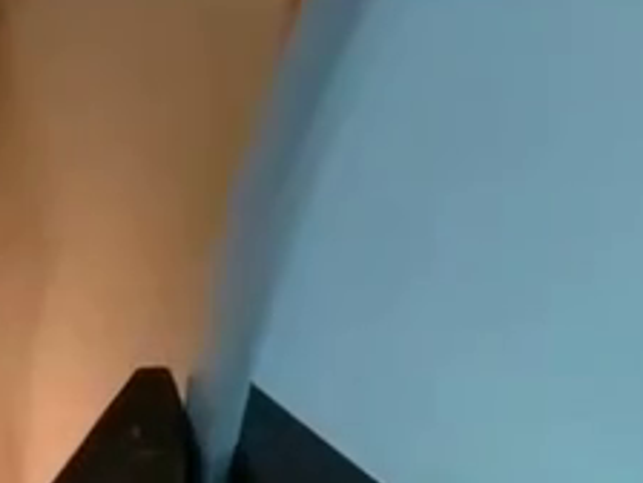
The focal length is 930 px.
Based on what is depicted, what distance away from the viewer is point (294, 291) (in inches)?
4.83

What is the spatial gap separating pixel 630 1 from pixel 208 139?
0.192 ft

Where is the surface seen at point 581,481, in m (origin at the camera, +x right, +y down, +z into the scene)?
(0.041, 0.039, 0.165)

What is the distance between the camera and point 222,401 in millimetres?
93

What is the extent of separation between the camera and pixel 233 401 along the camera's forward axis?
0.09 meters

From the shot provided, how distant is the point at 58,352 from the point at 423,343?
5.4cm

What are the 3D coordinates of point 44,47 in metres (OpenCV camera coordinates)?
(-0.037, -0.026, 0.122)

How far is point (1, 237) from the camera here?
0.13 m

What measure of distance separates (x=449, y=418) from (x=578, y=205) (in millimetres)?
36

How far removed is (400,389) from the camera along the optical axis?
0.14 m

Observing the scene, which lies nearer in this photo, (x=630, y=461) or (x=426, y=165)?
(x=426, y=165)

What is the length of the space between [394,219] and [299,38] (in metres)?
0.03

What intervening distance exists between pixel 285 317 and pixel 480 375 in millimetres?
37

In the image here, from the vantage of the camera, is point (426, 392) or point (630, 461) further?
point (630, 461)

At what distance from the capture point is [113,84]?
5.03 inches

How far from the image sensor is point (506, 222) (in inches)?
5.45

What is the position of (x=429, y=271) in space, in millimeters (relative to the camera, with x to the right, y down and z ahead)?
(14, 4, 134)

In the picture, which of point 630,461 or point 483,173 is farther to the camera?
point 630,461

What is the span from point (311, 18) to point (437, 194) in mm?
29

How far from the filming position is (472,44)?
126 mm

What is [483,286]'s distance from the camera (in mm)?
140
